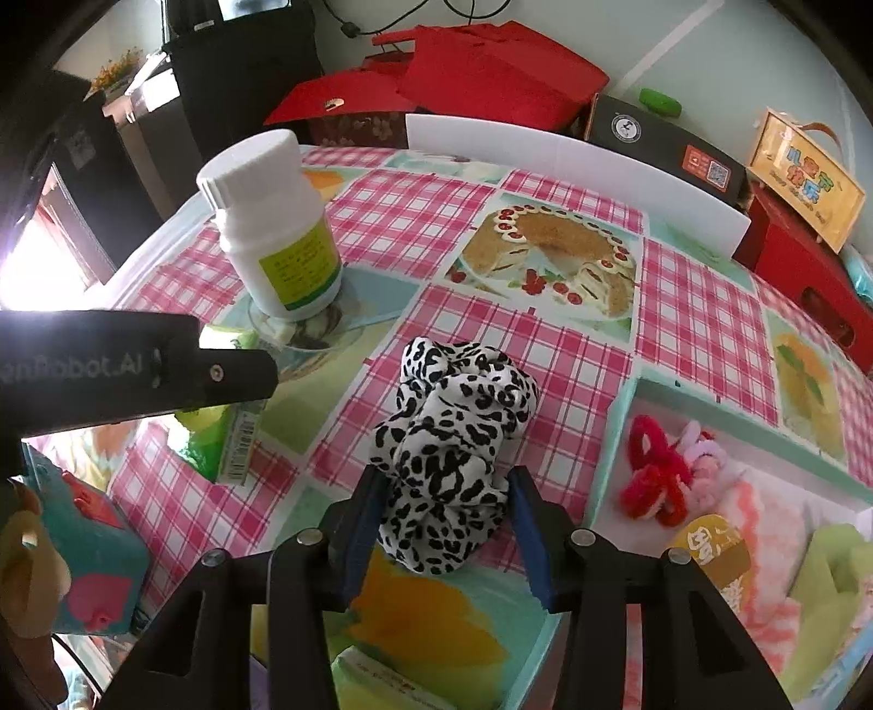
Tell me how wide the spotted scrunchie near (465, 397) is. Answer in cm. 4.5 cm
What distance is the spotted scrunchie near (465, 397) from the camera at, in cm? 11.5 cm
